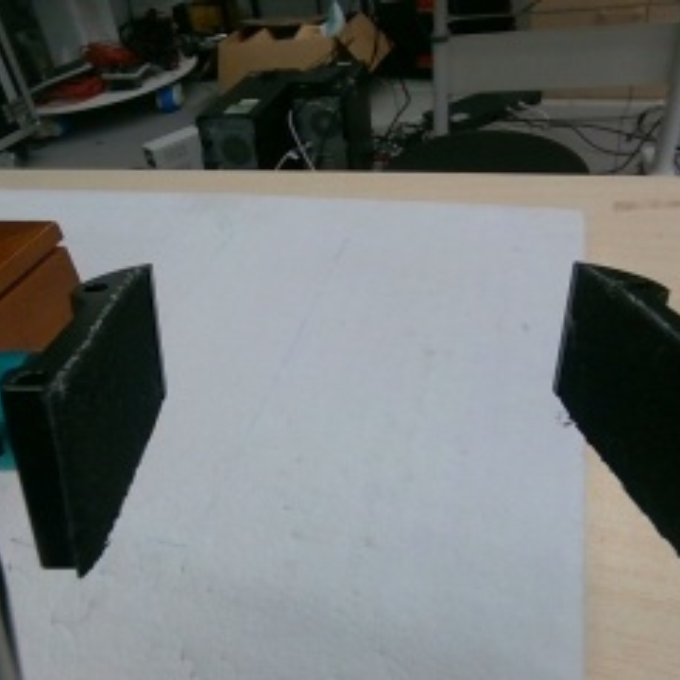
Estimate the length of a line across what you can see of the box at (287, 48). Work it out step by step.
True span ≈ 68.0 cm
Edge pixels: (218, 58), (384, 35)
Span in the image = sqrt((384 - 218)^2 + (58 - 35)^2) = 168 px
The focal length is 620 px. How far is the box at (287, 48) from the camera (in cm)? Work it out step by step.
Distance from the camera = focal length * true span / span in the image = 620 * 68.0 / 168 = 251.0 cm
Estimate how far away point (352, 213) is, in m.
0.375
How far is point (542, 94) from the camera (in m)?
2.323
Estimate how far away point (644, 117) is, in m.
2.104
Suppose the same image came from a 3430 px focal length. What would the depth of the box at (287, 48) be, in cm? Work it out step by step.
Distance from the camera = focal length * true span / span in the image = 3430 * 68.0 / 168 = 1388.3 cm
